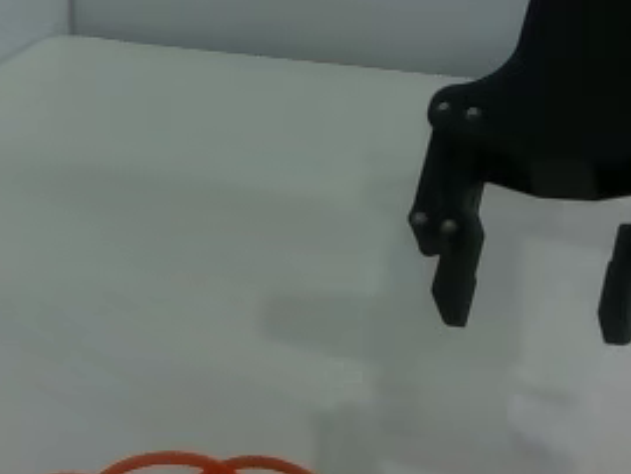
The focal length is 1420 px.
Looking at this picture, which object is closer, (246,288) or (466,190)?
(466,190)

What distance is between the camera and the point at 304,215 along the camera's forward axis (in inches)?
28.67

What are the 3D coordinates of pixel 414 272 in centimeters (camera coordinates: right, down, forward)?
(4.6, 1.6, 67.4)

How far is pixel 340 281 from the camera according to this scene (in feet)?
2.156

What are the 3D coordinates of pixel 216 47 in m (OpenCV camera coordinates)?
(-0.069, -0.133, 0.998)

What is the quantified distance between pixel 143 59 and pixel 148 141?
164 millimetres

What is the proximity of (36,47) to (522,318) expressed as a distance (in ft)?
1.547

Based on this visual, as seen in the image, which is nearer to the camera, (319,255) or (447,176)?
(447,176)

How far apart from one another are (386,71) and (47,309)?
42.3cm

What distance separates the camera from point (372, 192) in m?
0.762

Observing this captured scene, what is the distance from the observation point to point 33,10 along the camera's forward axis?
3.152ft

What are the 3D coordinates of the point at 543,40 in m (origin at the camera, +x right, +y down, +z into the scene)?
(0.072, -0.063, 0.467)

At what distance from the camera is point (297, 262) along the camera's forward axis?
0.673 meters

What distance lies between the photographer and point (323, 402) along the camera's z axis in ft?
1.820

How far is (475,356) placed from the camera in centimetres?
60.1

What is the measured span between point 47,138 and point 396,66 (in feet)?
0.891

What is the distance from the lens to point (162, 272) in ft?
2.148

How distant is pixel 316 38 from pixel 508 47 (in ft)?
0.417

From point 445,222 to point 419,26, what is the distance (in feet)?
1.684

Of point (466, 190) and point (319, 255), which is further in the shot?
point (319, 255)

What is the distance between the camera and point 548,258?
0.699 metres
